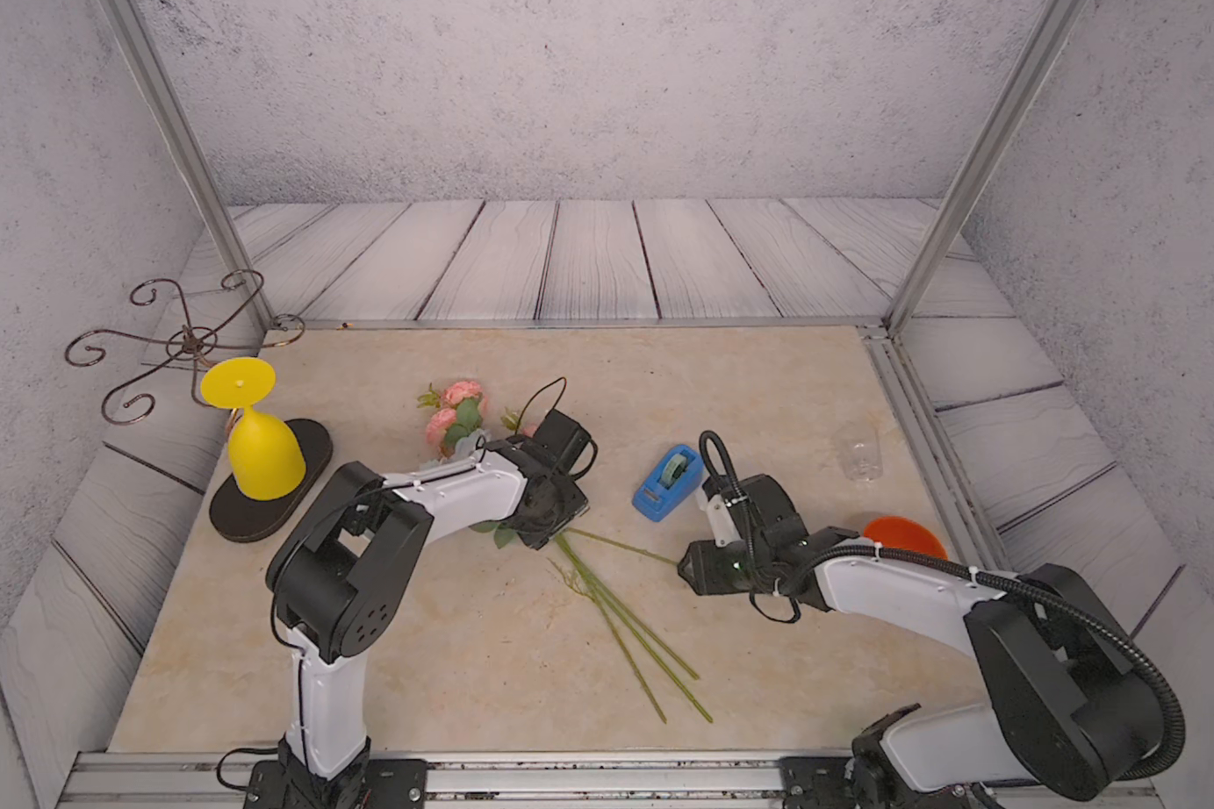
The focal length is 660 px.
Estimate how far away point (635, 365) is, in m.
1.178
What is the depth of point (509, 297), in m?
1.233
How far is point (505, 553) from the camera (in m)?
0.943
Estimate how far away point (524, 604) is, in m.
0.894
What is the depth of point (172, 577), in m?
0.929
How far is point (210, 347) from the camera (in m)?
0.777
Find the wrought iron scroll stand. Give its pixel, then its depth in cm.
(192, 342), 77.4 cm
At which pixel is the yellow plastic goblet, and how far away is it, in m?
(263, 456), 0.770 m
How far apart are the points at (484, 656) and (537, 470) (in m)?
0.305
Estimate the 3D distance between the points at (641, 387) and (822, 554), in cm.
53.0
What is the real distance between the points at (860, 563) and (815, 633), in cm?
32.1
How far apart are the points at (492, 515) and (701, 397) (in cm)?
56.8
